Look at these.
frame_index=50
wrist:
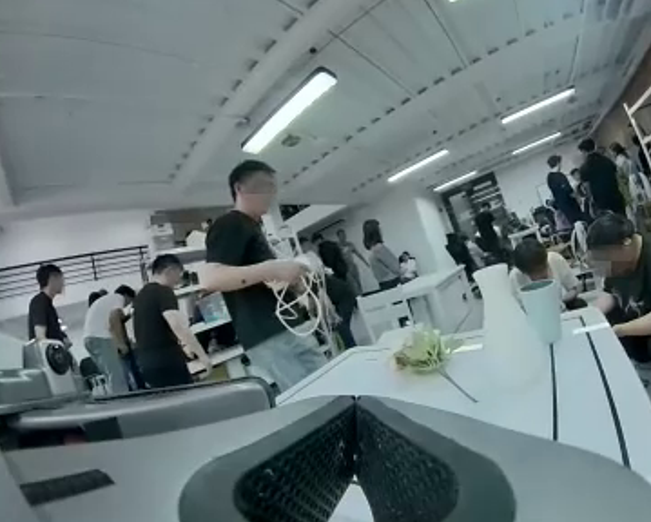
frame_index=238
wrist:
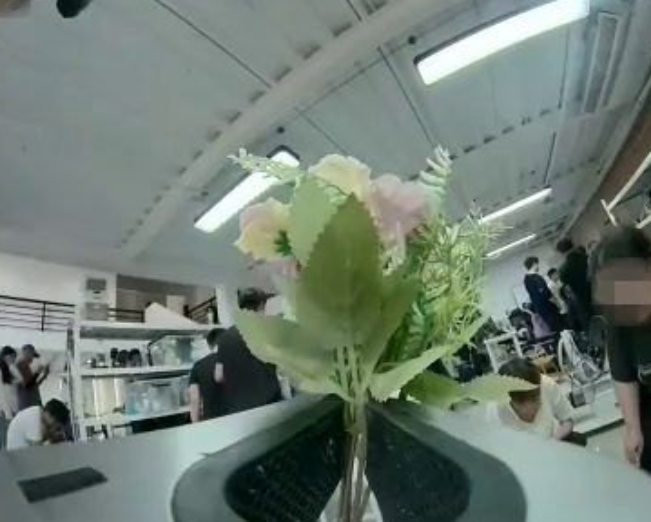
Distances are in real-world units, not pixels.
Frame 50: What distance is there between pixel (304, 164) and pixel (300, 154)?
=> Looks like 35 cm.
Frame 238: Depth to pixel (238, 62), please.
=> Looks like 147 cm.
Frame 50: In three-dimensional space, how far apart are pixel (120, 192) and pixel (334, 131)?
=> Straight line: 287 cm.
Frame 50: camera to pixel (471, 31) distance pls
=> Roughly 198 cm.
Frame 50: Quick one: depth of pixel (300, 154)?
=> Roughly 382 cm from the viewpoint.
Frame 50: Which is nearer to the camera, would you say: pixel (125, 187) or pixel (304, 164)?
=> It looks like pixel (125, 187) is nearer.
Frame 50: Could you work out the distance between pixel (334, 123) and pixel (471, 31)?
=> I get 189 cm.
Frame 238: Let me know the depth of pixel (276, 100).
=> About 167 cm.
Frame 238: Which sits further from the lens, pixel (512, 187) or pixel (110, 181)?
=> Pixel (512, 187).
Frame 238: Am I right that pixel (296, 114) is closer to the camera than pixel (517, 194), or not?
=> yes
